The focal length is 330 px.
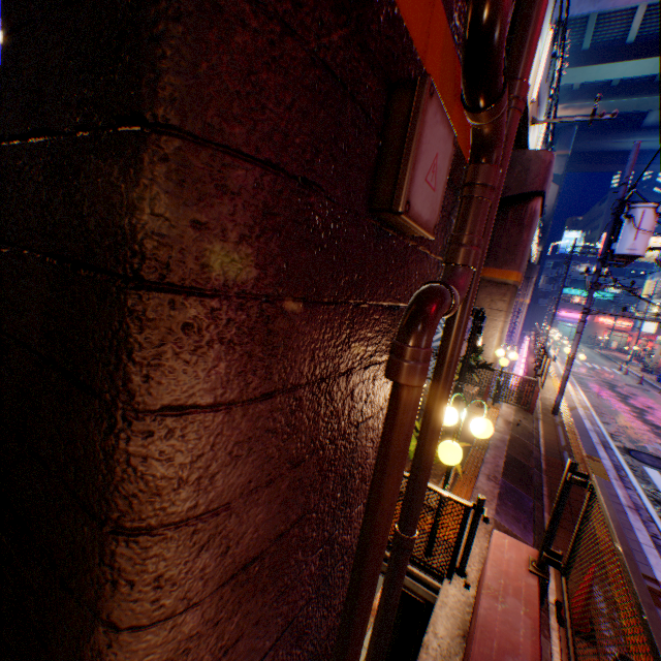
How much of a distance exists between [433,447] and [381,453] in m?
1.17

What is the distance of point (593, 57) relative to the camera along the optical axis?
25.5 meters

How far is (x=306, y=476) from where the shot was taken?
5.65ft

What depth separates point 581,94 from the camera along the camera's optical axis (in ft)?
99.2

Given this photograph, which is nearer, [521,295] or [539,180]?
[539,180]

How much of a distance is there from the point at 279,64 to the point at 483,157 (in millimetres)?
1925

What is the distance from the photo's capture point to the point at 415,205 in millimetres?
1633

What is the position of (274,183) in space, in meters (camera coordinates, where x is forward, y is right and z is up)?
(1.07, -0.18, 0.48)

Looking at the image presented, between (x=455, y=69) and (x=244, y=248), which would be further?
(x=455, y=69)

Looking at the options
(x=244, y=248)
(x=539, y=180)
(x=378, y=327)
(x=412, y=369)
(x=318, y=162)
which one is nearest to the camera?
(x=244, y=248)

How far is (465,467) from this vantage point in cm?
719

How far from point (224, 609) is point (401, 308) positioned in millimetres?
1893

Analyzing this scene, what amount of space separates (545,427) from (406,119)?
1278 cm

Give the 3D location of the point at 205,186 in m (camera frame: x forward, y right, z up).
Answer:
(0.93, -0.35, 0.41)

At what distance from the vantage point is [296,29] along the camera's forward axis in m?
1.00

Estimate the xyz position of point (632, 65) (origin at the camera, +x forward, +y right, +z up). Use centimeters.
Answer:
(2481, 2268, 1989)

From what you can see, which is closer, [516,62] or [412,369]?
[412,369]

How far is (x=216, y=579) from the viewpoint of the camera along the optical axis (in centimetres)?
131

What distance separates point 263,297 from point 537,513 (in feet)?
24.6

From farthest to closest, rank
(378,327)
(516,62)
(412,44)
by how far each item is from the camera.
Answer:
(516,62) > (378,327) > (412,44)

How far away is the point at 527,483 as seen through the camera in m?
7.16

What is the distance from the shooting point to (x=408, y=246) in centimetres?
218

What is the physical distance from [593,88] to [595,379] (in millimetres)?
26407
